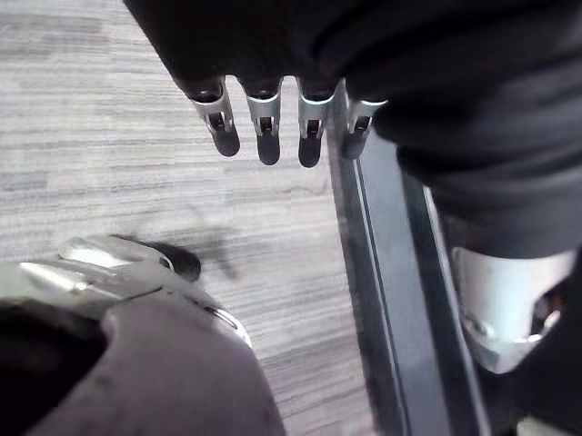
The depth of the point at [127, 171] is 54.4 cm.
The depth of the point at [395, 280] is 55.5 cm.
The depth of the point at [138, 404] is 9.4 cm.
